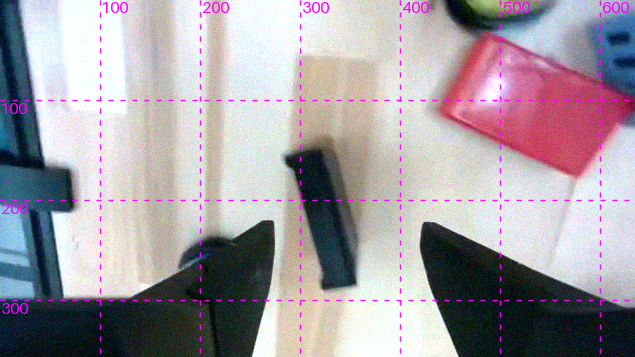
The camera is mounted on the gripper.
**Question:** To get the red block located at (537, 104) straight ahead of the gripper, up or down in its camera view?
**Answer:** up

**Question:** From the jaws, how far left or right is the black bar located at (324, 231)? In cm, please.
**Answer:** left 0.8

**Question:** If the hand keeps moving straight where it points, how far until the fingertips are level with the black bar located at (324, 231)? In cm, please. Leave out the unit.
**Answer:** 1.8

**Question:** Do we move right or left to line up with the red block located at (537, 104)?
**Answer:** right

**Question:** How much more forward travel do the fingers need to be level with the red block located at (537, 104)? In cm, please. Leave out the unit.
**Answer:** 2.9

